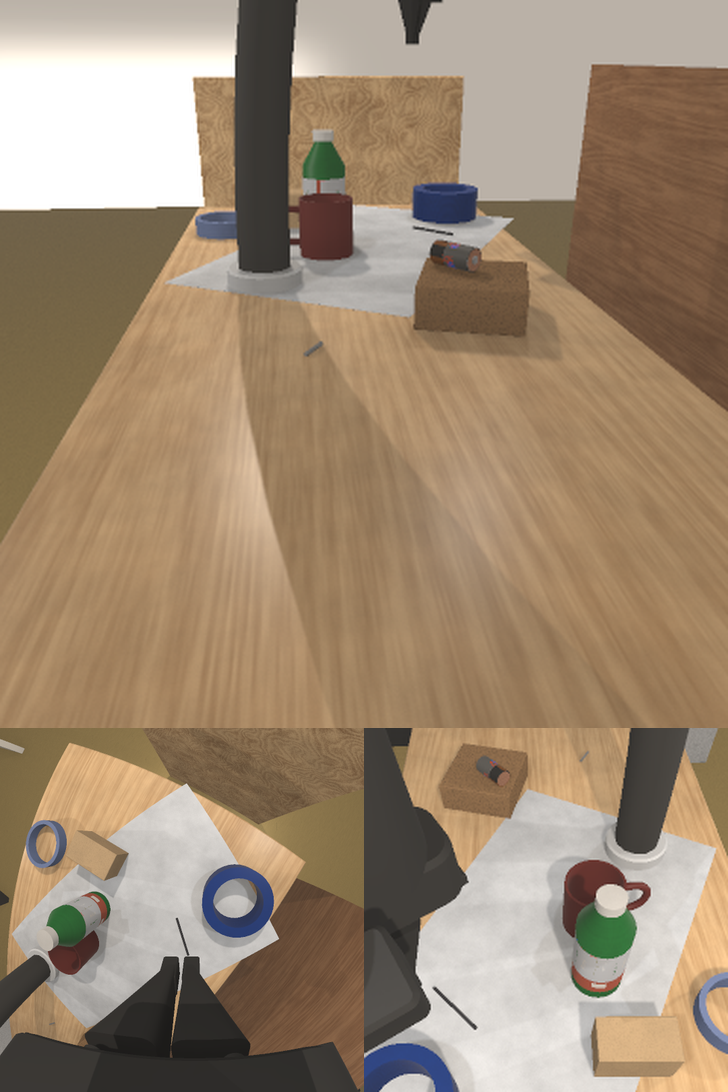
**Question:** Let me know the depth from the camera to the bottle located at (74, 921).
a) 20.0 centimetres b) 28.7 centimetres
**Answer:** b

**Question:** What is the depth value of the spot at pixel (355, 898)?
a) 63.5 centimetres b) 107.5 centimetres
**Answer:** b

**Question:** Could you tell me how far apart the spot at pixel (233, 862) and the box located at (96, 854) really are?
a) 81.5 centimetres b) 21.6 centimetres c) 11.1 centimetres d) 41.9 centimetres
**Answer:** b

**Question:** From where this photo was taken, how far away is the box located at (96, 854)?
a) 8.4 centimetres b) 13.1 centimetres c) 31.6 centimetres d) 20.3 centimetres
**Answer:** c

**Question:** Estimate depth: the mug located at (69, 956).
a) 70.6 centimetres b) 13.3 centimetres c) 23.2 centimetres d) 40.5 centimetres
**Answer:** d

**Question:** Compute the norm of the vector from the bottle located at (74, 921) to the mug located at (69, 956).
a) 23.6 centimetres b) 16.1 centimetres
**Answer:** b

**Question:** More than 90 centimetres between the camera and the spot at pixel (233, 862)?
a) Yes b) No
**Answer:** b

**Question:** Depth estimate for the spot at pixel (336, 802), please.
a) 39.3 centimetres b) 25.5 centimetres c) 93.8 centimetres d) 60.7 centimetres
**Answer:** c

